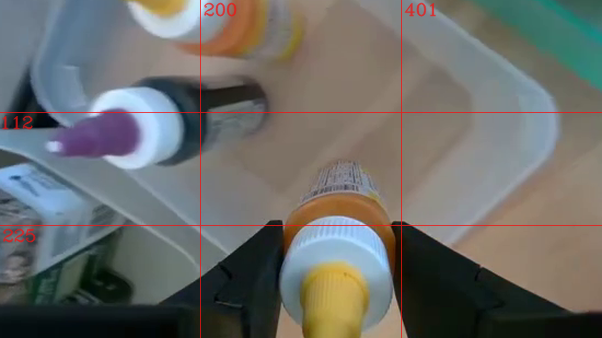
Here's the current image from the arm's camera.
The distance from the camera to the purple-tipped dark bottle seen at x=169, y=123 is 121 millimeters.
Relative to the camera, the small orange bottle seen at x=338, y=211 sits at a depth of 97 millimeters.
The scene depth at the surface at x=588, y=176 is 173 millimeters.
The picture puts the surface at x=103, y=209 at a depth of 203 millimeters.
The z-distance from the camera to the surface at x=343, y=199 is 100 millimeters.
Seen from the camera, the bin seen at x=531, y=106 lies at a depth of 122 millimeters.
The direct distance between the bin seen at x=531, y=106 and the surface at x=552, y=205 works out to 86 millimeters.
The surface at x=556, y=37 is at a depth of 161 millimeters.
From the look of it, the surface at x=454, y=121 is 182 millimeters from the camera.
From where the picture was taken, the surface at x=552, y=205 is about 180 millimeters away.
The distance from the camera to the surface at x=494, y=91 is 174 millimeters.
